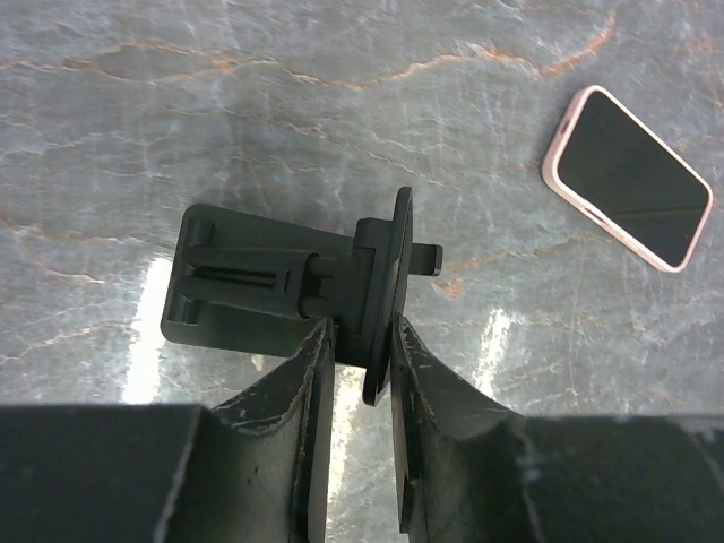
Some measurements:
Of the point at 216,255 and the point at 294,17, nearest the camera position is the point at 216,255.
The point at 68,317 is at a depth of 21.2 cm.
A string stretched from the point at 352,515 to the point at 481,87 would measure 27.9 cm.
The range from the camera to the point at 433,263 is 18.0 cm.
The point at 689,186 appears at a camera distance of 33.2 cm.
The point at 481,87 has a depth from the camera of 27.6 cm.
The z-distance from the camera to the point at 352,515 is 27.6 cm.
